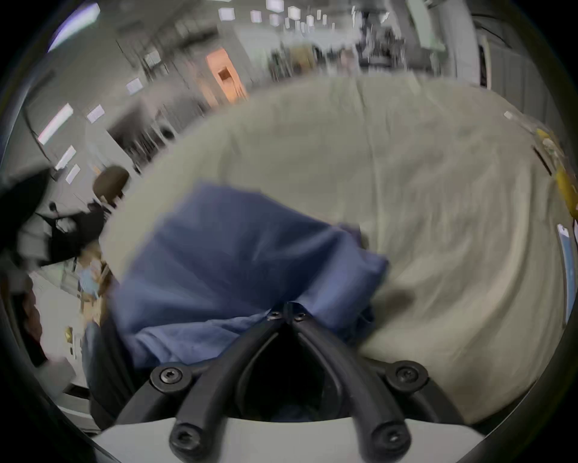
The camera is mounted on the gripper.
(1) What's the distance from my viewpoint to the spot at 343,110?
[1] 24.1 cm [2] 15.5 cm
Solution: 1
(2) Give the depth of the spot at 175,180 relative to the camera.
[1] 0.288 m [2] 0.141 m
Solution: 1
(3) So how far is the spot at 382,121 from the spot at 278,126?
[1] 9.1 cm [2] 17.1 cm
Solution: 2
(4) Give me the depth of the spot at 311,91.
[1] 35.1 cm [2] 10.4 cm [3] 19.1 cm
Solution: 1
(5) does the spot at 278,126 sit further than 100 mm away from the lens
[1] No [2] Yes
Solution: 2
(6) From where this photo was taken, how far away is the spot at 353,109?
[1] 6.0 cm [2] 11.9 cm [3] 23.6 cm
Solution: 3
